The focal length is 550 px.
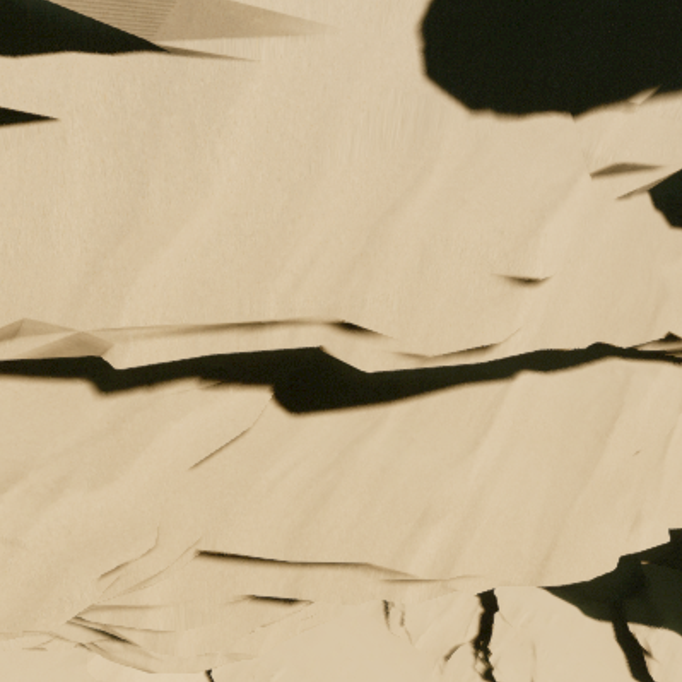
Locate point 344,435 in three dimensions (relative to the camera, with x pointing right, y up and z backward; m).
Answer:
(0.09, -1.32, -7.63)

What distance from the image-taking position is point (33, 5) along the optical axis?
5.13 metres

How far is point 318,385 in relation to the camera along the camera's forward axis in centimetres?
793

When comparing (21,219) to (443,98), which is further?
(443,98)

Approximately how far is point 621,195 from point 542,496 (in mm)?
4365

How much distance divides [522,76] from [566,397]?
14.8 feet

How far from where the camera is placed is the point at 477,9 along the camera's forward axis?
20.0 feet

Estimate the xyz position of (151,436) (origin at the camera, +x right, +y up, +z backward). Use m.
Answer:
(-2.12, -1.12, -6.65)

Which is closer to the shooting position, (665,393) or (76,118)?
(76,118)

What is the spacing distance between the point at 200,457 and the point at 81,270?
2.45 meters

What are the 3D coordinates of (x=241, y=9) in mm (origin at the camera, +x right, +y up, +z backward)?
(-855, 3013, -5341)

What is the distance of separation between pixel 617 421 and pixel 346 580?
4675 mm

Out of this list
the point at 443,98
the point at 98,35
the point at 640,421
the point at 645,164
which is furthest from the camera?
the point at 640,421

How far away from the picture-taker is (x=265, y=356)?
291 inches

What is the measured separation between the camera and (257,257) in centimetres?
591

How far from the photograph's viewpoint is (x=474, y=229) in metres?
5.91

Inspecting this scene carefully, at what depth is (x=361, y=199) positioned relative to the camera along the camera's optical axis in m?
6.06

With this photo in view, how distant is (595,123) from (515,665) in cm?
1607

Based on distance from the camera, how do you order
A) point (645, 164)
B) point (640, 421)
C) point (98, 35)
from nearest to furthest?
point (98, 35)
point (645, 164)
point (640, 421)

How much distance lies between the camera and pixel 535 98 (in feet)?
22.1

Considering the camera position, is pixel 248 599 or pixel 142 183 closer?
pixel 142 183

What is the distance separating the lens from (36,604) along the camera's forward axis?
5.66 metres

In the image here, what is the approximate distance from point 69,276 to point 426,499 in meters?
4.85
